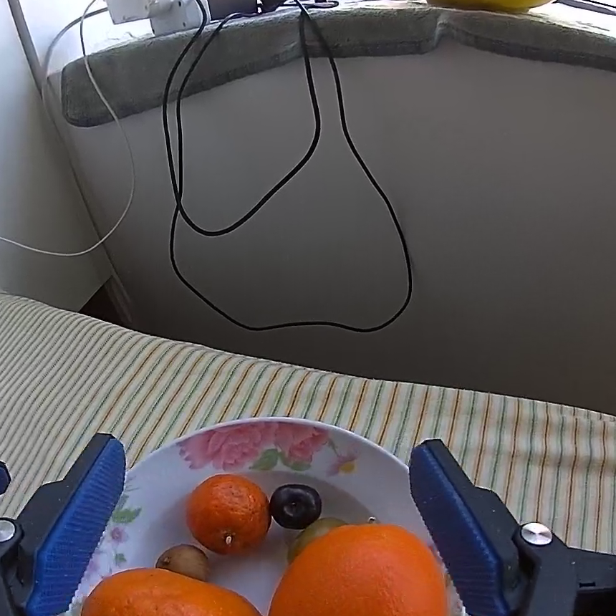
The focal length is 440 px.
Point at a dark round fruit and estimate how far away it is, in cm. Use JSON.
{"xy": [294, 506], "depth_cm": 18.9}
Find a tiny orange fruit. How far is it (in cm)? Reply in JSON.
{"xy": [226, 508], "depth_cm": 18.2}
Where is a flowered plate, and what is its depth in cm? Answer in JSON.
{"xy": [350, 489], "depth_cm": 19.7}
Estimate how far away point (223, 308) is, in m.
0.575
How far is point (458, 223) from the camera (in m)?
0.364
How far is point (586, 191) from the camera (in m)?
0.282
